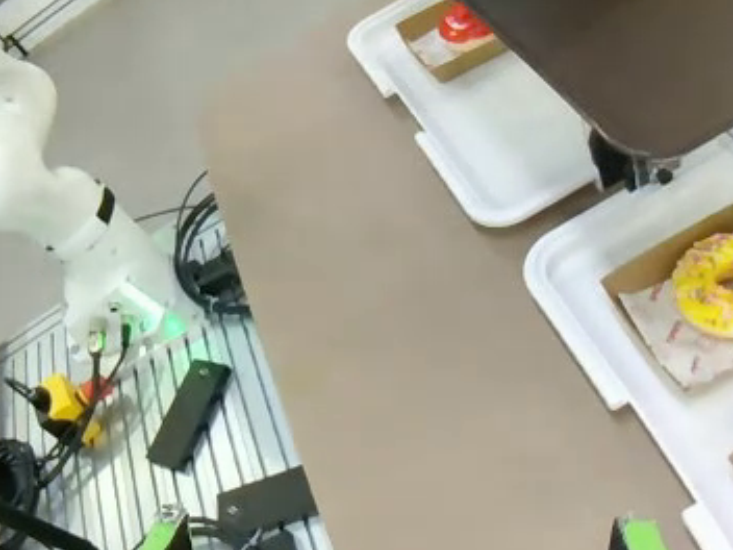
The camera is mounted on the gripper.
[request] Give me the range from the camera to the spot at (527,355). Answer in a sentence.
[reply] The distance between the lens and the spot at (527,355) is 63.5 centimetres.
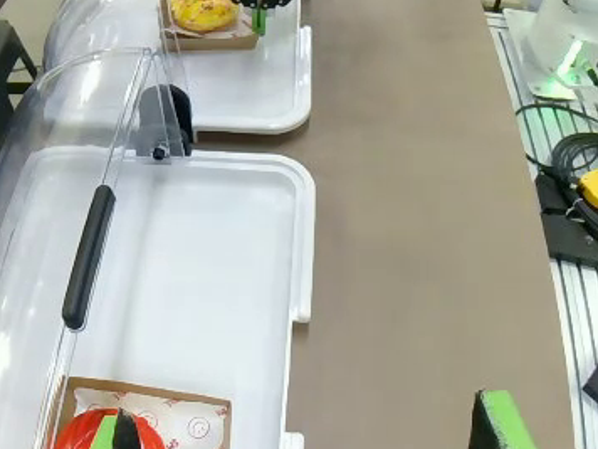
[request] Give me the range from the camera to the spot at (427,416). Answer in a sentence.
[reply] The distance between the lens and the spot at (427,416) is 49.6 centimetres.
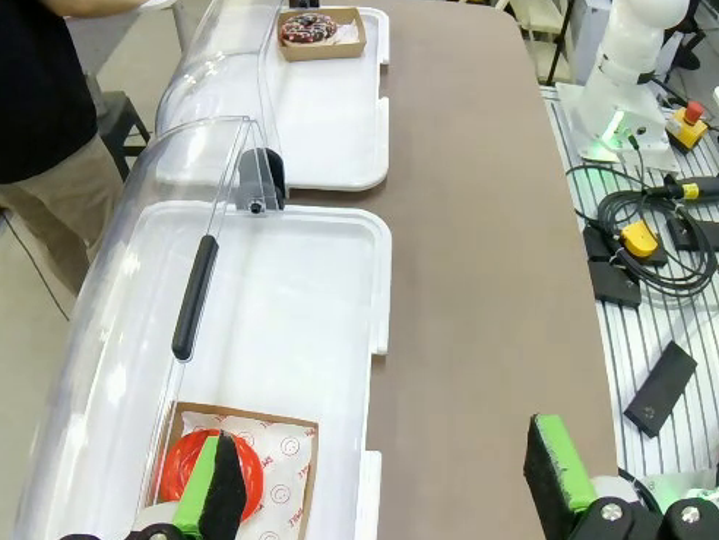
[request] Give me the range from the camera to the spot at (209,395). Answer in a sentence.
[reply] The distance between the lens and the spot at (209,395) is 50.0 centimetres.
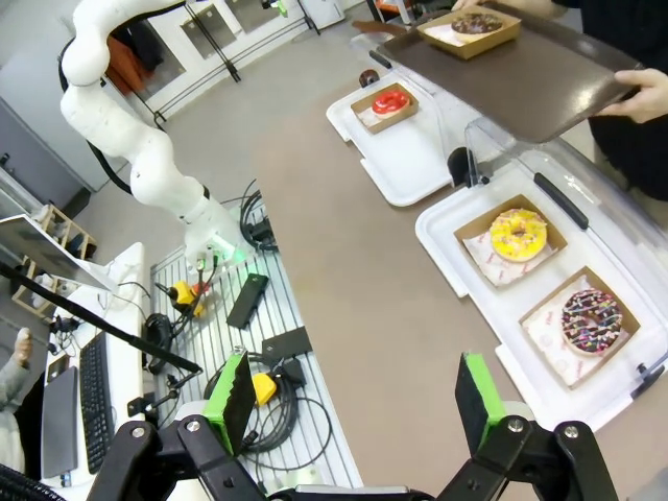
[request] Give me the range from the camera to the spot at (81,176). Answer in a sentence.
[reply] The distance between the lens and the spot at (81,176) is 386.1 centimetres.
